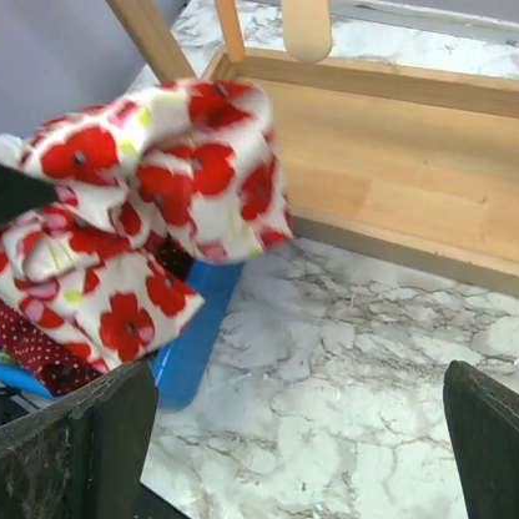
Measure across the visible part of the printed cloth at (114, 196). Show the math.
Actual size ~ 20.0 cm
Opposite edges: (86, 109), (163, 343)
Size in pixels = sqrt((163 - 86)**2 + (343 - 109)**2) = 246 px
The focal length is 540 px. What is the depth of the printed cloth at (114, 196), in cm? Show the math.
Depth = focal length * actual size / size in pixels = 540 * 20.0 / 246 = 43.9 cm
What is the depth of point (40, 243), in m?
0.402
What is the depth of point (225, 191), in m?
0.432
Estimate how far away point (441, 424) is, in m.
0.557
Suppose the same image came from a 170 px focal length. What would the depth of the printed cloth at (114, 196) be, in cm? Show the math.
Depth = focal length * actual size / size in pixels = 170 * 20.0 / 246 = 13.8 cm
